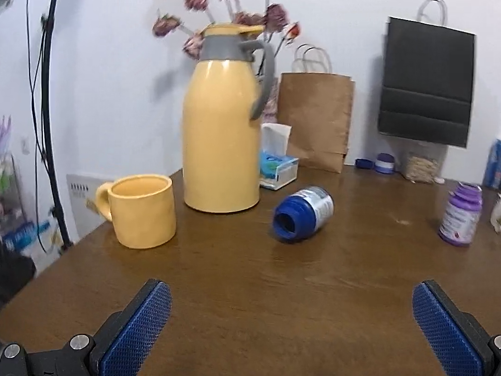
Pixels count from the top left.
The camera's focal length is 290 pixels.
1. Measuring sideways from the yellow mug, which edge of the frame, right or left, could a ruler reach in the shortest distance?
A. right
B. left
B.
2. If the yellow thermos jug tows the blue-capped bottle @ (303,215) behind it, which way is the pair heading in the image, left or right?
A. right
B. left
B.
3. If a spotlight sweeping sideways lit the yellow thermos jug first and then the blue-capped bottle @ (303,215), which way was it moving, left or right?
A. left
B. right
B.
4. After spinning the image half a turn, is the yellow mug on the right-hand side?
A. yes
B. no
A.
